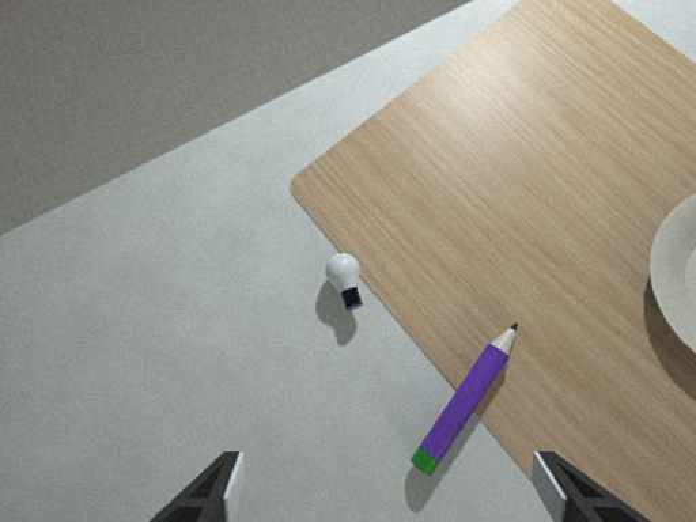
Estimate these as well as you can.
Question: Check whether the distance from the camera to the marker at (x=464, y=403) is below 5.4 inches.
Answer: No.

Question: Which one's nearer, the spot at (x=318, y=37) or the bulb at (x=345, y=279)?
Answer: The bulb at (x=345, y=279).

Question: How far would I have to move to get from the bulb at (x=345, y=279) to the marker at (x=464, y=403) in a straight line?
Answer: Around 4.7 inches.

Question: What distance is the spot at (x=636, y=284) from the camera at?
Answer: Around 13.2 inches.

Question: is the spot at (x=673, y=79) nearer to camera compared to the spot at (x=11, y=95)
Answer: Yes.

